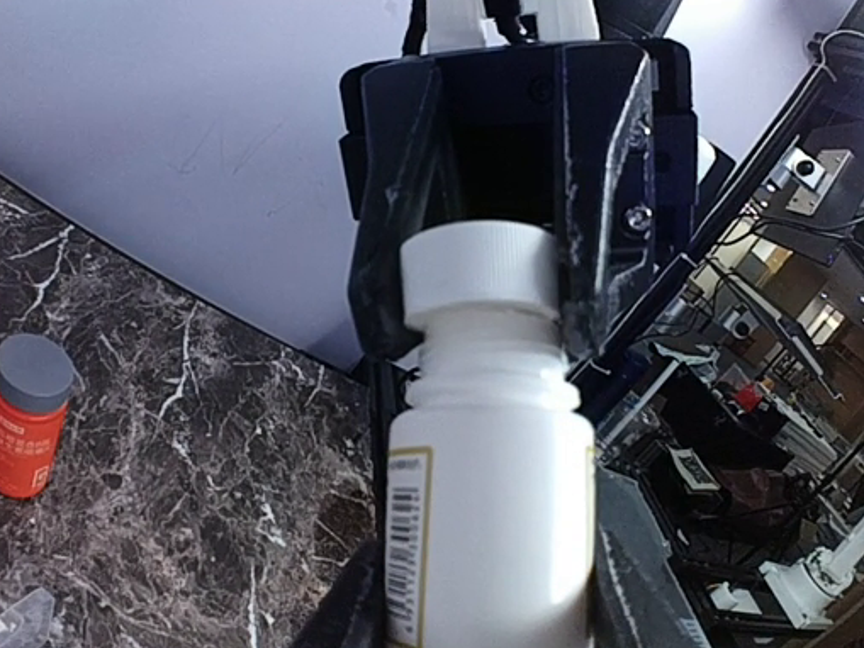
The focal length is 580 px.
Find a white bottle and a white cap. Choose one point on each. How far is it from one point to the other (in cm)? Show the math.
White bottle: pixel (493, 502), depth ≈ 7.4 cm
White cap: pixel (465, 262), depth ≈ 8.7 cm
Gap across the image ≈ 3.3 cm
Depth gap = 8.7 − 7.4 = 1.3 cm
Distance = √(gap across the image² + depth gap²) = √(3.3² + 1.3²) = 3.5 cm
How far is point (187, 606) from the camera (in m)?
0.311
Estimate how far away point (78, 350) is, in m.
0.428
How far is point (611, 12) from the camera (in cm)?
20.4
